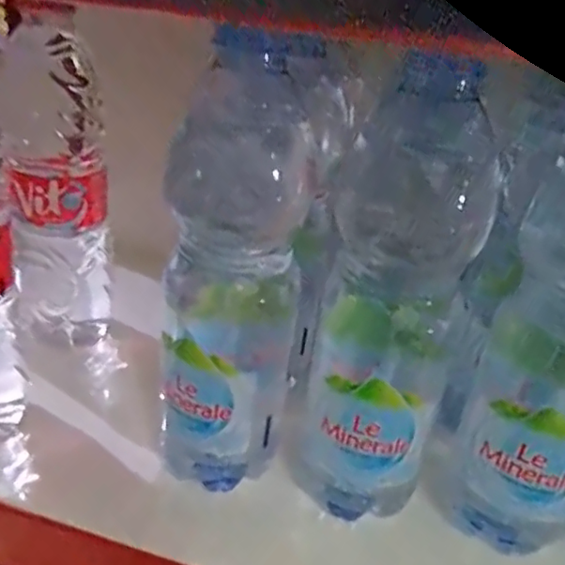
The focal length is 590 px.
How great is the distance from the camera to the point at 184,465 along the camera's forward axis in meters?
0.315

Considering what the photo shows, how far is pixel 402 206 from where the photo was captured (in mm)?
267

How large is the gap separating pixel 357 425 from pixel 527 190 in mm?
129

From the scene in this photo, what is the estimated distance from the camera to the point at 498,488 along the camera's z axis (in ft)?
0.925

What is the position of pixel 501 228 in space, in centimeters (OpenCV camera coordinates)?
(9.7, -2.4, 26.0)

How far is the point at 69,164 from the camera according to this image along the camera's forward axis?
0.353m

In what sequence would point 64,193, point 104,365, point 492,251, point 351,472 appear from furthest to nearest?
point 104,365
point 64,193
point 351,472
point 492,251

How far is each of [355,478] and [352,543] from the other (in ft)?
0.240

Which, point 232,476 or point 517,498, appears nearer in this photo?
point 517,498

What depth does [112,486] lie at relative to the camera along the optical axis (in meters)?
0.346

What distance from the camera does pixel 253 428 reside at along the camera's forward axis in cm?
29.6

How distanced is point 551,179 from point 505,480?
14.0 centimetres

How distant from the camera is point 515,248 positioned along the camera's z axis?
0.262 meters

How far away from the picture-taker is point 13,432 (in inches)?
13.28

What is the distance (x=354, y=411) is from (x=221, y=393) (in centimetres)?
6.3

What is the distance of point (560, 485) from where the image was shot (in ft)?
0.890

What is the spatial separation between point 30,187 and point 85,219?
38mm

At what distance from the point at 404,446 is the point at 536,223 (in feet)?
0.386

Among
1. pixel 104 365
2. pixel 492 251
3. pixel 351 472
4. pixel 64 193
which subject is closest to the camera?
pixel 492 251

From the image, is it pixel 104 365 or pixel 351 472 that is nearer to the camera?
pixel 351 472

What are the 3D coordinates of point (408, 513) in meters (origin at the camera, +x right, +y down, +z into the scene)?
(0.072, 0.132, 0.336)

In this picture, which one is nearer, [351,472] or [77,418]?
[351,472]

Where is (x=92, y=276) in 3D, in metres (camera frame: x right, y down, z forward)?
(-0.128, -0.004, 0.396)
